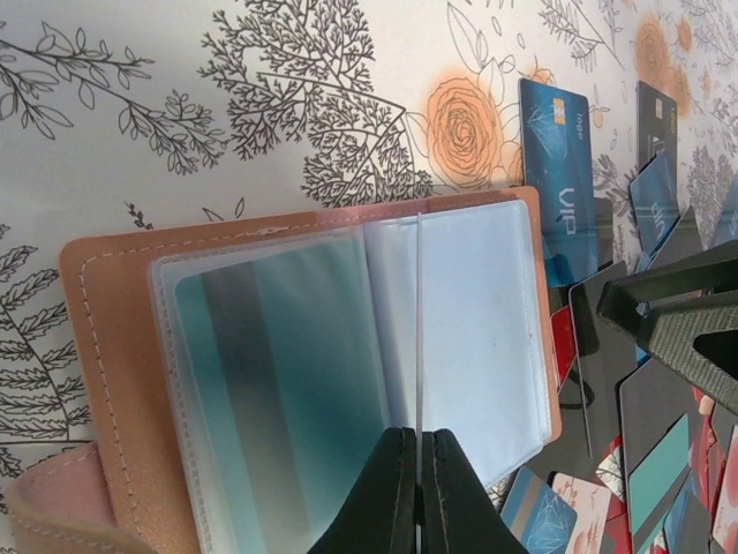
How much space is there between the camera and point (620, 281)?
0.581 feet

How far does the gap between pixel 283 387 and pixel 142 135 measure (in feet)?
0.21

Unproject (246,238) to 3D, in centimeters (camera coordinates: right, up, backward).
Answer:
(-2.9, 0.9, -12.2)

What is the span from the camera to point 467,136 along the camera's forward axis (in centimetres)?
17.7

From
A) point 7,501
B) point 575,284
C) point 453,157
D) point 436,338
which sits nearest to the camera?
point 7,501

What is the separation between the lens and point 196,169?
0.397 ft

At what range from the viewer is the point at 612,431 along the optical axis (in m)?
0.24

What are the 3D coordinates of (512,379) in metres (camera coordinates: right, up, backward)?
(0.051, -0.036, -0.172)

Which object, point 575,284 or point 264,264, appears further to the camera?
point 575,284

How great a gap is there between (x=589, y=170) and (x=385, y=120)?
0.12 meters

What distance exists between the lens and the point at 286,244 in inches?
4.77

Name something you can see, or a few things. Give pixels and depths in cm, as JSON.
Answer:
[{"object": "teal card", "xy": [266, 394], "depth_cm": 11.7}]

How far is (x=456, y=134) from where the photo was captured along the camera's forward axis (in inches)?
6.82

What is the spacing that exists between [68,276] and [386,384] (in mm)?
82

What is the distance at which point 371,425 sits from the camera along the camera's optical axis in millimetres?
138

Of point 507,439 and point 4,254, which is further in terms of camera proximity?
point 507,439

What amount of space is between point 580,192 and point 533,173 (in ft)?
0.12

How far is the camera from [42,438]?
0.10 m
